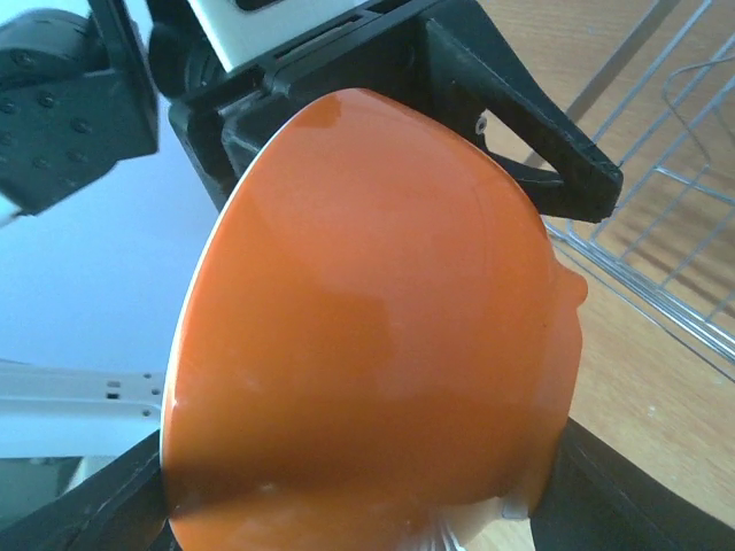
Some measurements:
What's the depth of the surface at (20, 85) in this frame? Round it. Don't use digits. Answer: Seventeen centimetres
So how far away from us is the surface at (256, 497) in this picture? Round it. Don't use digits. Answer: Seven centimetres
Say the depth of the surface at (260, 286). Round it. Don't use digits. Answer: Six centimetres
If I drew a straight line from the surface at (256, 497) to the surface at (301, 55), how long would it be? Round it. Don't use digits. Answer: Twelve centimetres
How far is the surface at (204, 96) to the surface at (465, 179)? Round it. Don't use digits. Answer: Nine centimetres
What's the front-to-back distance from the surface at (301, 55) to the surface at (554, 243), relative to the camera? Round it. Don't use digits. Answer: Twenty-three centimetres
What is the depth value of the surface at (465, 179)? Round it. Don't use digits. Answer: Eight centimetres
